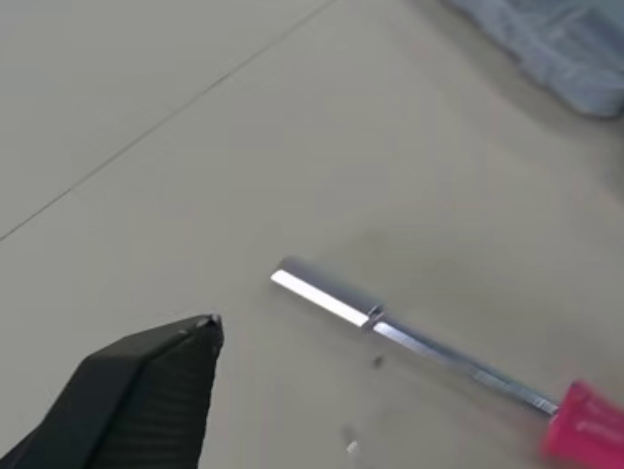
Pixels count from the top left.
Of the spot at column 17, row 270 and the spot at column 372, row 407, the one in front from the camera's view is the spot at column 372, row 407.
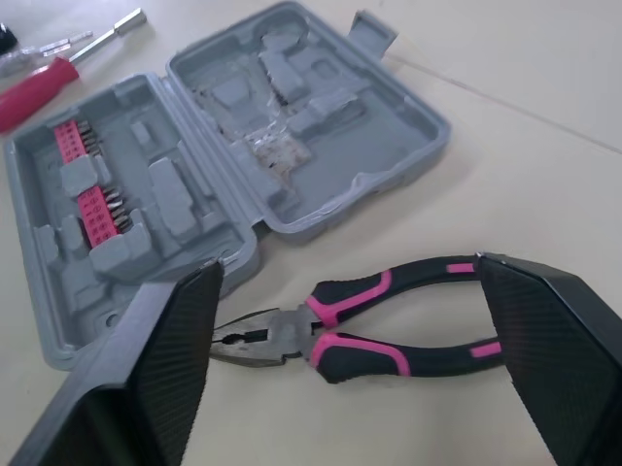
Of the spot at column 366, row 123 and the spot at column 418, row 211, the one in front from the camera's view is the spot at column 418, row 211.
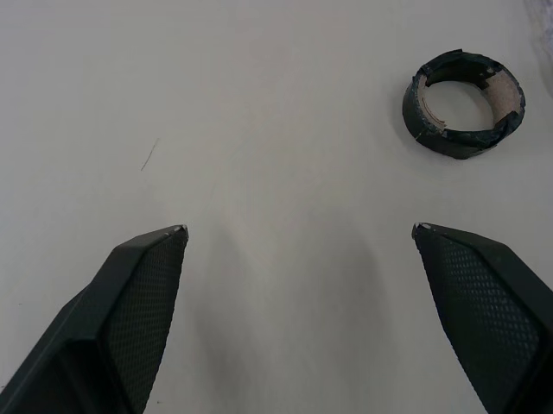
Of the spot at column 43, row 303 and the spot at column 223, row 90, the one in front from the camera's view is the spot at column 43, row 303.
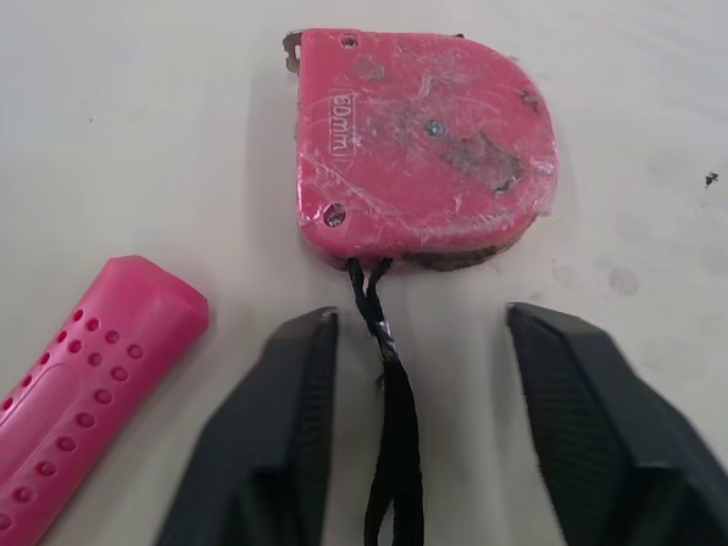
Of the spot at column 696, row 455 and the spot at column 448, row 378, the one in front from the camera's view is the spot at column 696, row 455.
